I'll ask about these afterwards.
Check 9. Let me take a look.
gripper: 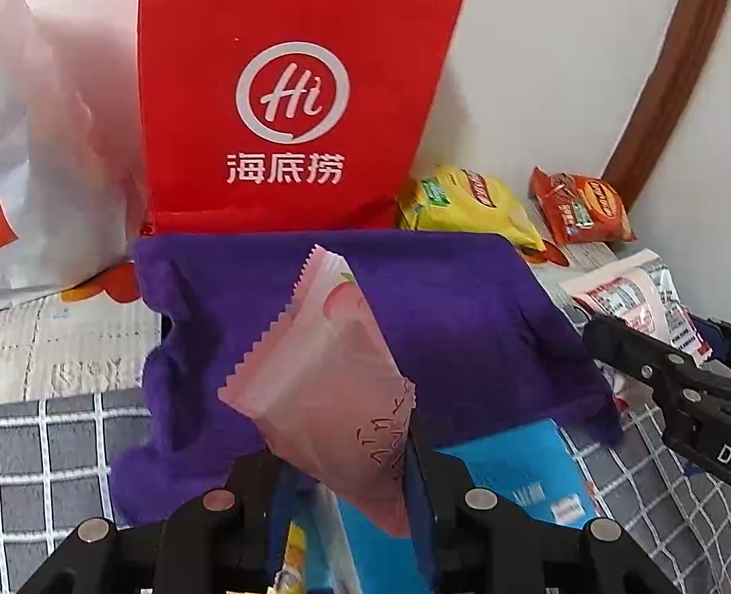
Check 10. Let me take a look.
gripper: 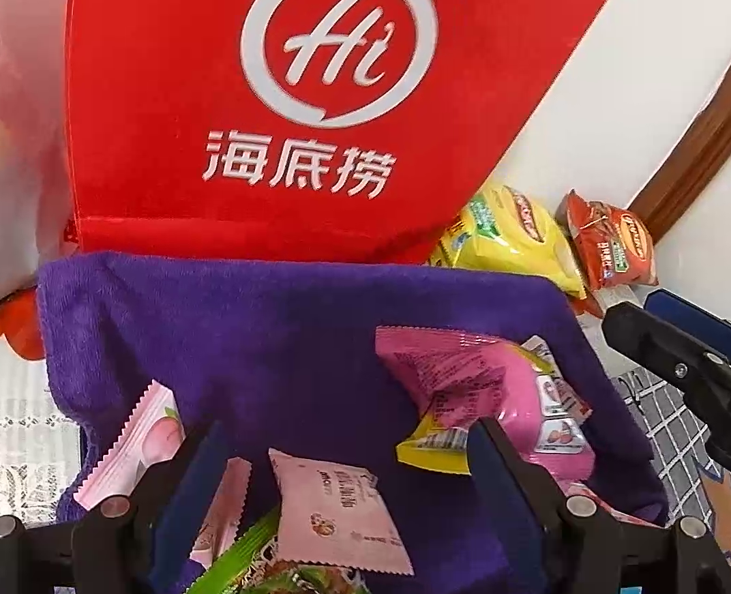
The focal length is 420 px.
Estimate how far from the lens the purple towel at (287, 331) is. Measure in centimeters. The estimated depth of the purple towel at (287, 331) from the camera is 22.8 cm.
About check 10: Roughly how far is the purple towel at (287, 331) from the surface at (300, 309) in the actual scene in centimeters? A straight line from the purple towel at (287, 331) to the surface at (300, 309) would be 1.4 cm long.
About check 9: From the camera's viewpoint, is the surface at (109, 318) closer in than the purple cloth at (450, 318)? yes
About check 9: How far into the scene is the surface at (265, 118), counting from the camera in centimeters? The surface at (265, 118) lies at roughly 29.3 cm from the camera.
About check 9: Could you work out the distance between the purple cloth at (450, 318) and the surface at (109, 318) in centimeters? Between the purple cloth at (450, 318) and the surface at (109, 318), the distance is 29.3 cm.
